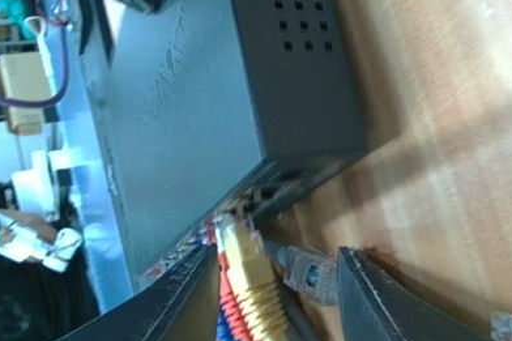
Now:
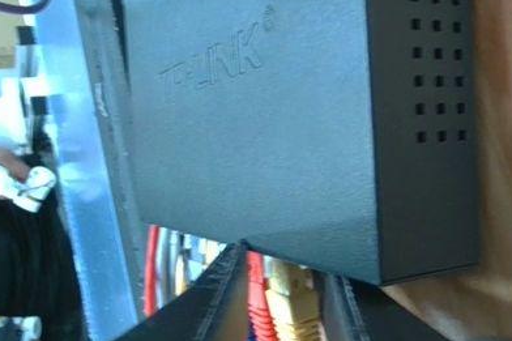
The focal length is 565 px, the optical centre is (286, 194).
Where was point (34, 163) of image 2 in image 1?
[61, 227]
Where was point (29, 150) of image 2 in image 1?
[57, 217]
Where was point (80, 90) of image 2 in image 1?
[96, 168]
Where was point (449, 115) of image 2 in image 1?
moved
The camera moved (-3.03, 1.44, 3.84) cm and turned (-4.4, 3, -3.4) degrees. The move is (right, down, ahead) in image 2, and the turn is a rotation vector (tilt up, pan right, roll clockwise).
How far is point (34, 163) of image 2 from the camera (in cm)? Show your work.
Match in image 1: (61, 227)
Lens distortion: small
With the camera's turn undone = (61, 227) rotated by (4.4, -3, 3.4) degrees = (26, 169)
Shift in x = 26 - 34 = -8 px, too small to triangulate
Estimated depth ≈ 98.2 cm
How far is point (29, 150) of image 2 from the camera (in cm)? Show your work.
Match in image 1: (57, 217)
Lens distortion: small
With the camera's turn undone = (57, 217) rotated by (4.4, -3, 3.4) degrees = (22, 159)
Shift in y = 159 - 150 = 9 px, too small to triangulate
Estimated depth ≈ 100.9 cm
